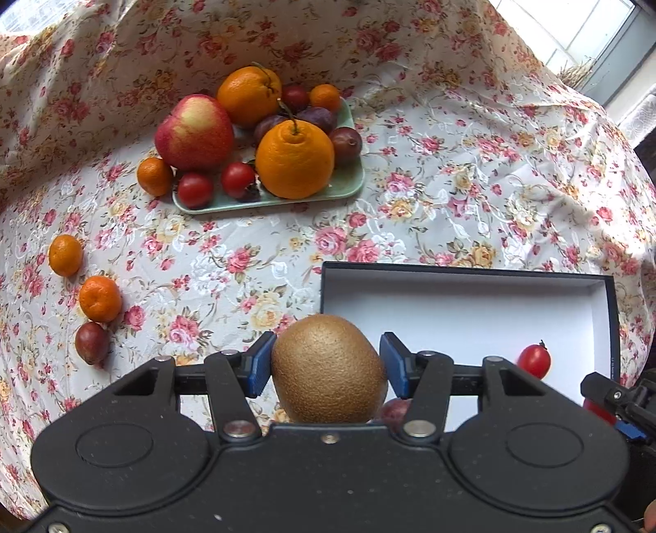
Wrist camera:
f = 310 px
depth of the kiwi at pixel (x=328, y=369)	11 cm
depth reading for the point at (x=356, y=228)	28 cm
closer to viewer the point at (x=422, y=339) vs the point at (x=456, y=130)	The point at (x=422, y=339)
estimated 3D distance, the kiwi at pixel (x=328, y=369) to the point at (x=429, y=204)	22 cm
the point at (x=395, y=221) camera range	28 cm
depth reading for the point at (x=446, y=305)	25 cm
